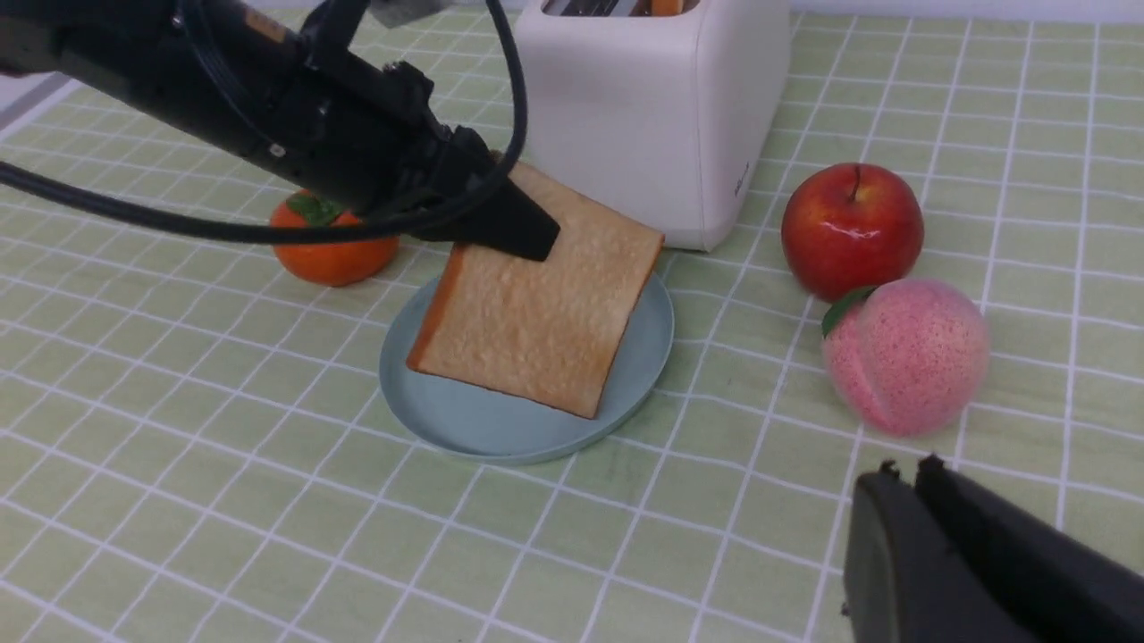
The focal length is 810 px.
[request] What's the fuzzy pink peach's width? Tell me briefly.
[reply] In reality, the fuzzy pink peach is 7.8 centimeters wide.
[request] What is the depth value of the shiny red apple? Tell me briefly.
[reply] The distance between the lens and the shiny red apple is 46.2 centimeters.
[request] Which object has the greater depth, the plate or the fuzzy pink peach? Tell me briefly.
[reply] For the plate versus the fuzzy pink peach, the deeper object is the plate.
